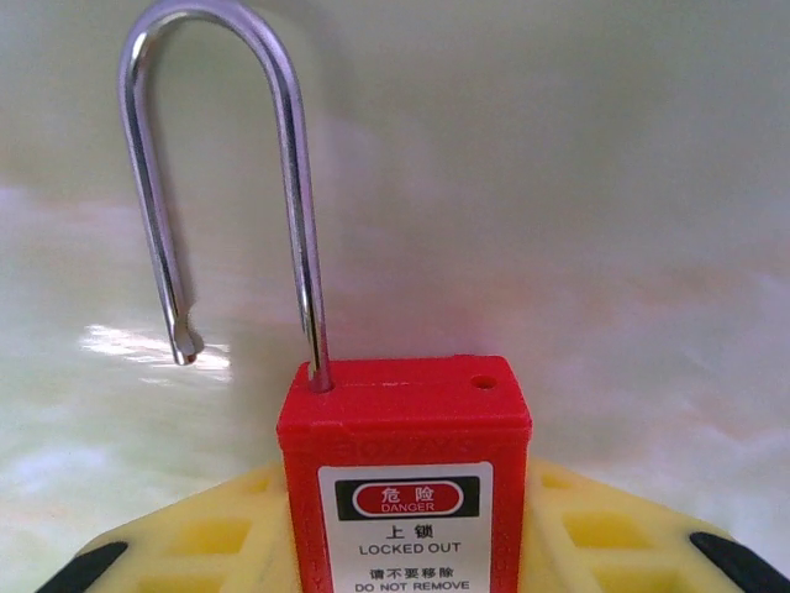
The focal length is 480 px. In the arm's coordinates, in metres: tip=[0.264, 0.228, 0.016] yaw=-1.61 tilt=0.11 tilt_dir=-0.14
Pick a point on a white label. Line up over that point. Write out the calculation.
White label: pixel (407, 544)
Where the gripper would land: (407, 485)
Offset right in the picture ≈ 0.000 m
Offset up in the picture ≈ 0.001 m
Picture right, in the arm's axes = (cos(yaw), sin(yaw)) = (cos(-1.61), sin(-1.61)) = (-0.039, -0.999)
Picture up, in the arm's axes = (-sin(yaw), cos(yaw)) = (0.999, -0.039)
Move = offset right × picture right + offset up × picture up = 0.000 × (-0.039, -0.999) + 0.001 × (0.999, -0.039) = (0.001, 0.000) m
Goal = tip + move = (0.264, 0.228) + (0.001, 0.000) = (0.265, 0.228) m
Length of the move = √(0.001² + 0.000²) = 0.001 m
Already lined up (within 0.02 m)? 0.001 < 0.02, so yes
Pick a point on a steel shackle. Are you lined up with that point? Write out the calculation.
Steel shackle: pixel (296, 168)
Where the gripper would land: (407, 485)
Offset right in the picture ≈ -0.015 m
Offset up in the picture ≈ 0.059 m
Picture right, in the arm's axes = (cos(yaw), sin(yaw)) = (cos(-1.61), sin(-1.61)) = (-0.039, -0.999)
Picture up, in the arm's axes = (-sin(yaw), cos(yaw)) = (0.999, -0.039)
Move = offset right × picture right + offset up × picture up = -0.015 × (-0.039, -0.999) + 0.059 × (0.999, -0.039) = (0.060, 0.013) m
Goal = tip + move = (0.264, 0.228) + (0.060, 0.013) = (0.324, 0.241) m
Length of the move = √(0.060² + 0.013²) = 0.061 m
Lined up (within 0.02 m)? 0.061 ≥ 0.02, so no
